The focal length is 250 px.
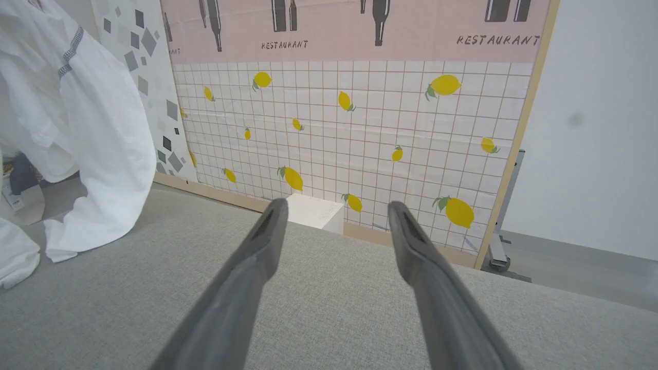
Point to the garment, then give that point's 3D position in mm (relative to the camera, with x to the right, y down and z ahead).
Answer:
[92,128], at (-322, -76, 332)

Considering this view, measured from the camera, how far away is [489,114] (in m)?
0.624

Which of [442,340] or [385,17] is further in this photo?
[385,17]

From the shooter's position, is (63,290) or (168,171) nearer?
(63,290)

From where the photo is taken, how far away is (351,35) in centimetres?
70.0

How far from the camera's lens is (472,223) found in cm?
73.9

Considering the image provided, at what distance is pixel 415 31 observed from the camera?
24.93 inches

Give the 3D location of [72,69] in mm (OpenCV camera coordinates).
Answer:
(-324, -146, 301)

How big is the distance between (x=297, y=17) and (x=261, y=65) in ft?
0.648

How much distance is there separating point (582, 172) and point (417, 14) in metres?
0.662

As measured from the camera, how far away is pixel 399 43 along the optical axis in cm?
65.8

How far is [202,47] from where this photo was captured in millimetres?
929

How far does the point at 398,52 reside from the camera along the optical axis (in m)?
0.667

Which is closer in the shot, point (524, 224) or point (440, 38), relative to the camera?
point (440, 38)

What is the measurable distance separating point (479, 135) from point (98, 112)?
77.3 centimetres

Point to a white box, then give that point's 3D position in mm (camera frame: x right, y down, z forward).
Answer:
[314, 211], at (-48, 96, 870)

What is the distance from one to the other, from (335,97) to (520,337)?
0.715 meters

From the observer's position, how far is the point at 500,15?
549mm

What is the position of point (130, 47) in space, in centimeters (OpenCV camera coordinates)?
(-89.0, -61.6, 109.3)
